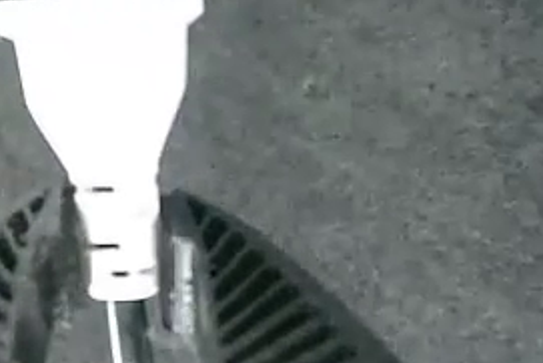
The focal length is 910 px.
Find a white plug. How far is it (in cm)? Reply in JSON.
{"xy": [101, 57], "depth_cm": 11.4}
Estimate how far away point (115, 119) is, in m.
0.118
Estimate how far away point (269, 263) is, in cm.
11.3
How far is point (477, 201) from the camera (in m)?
0.172
